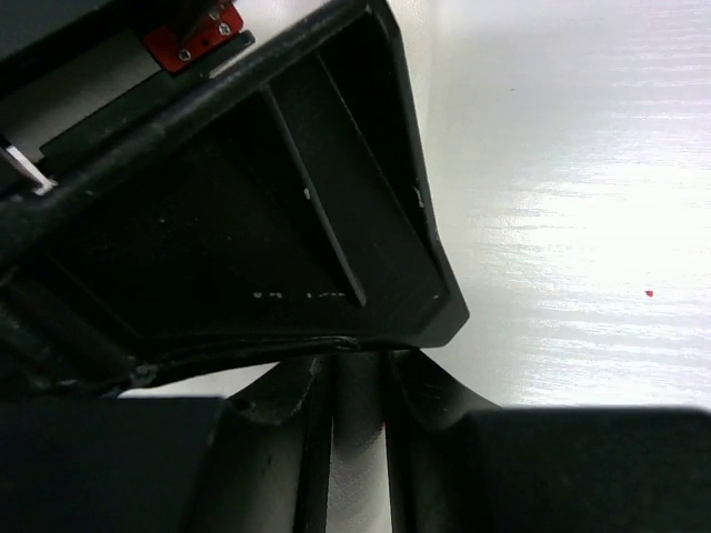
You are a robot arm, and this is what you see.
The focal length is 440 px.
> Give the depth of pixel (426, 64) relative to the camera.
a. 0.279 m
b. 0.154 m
b. 0.154 m
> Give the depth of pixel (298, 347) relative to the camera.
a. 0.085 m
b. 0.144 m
a. 0.085 m
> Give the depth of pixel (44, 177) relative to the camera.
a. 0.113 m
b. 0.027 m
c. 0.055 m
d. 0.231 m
c. 0.055 m
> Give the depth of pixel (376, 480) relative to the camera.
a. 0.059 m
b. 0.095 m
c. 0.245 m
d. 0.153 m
d. 0.153 m
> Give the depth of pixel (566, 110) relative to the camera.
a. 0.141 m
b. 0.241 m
a. 0.141 m
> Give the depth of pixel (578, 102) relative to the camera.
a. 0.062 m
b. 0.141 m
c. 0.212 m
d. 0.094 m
b. 0.141 m
